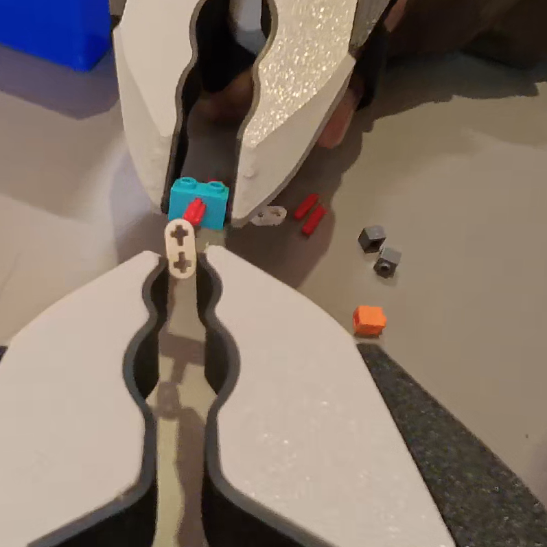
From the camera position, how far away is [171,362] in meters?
0.196

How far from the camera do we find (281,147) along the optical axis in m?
0.156

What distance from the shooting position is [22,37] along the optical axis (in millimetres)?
262

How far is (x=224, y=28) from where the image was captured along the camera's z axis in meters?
0.202
